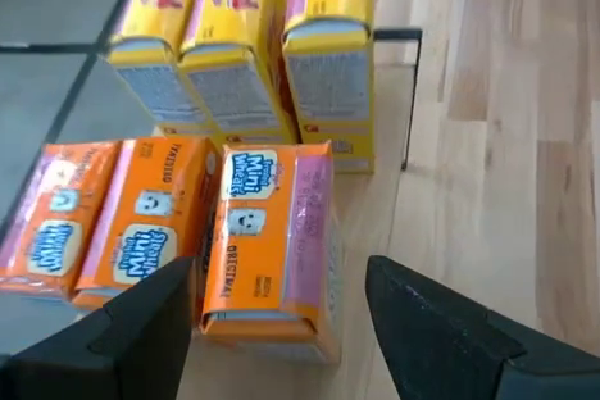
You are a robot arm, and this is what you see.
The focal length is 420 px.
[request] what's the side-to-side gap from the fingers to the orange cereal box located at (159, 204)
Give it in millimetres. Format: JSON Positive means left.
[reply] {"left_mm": 45}
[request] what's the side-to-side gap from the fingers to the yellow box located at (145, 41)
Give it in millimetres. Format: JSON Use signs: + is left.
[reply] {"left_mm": 62}
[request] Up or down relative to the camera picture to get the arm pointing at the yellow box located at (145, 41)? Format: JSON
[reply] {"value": "up"}
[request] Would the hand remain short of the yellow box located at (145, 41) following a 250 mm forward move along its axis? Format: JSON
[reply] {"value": false}
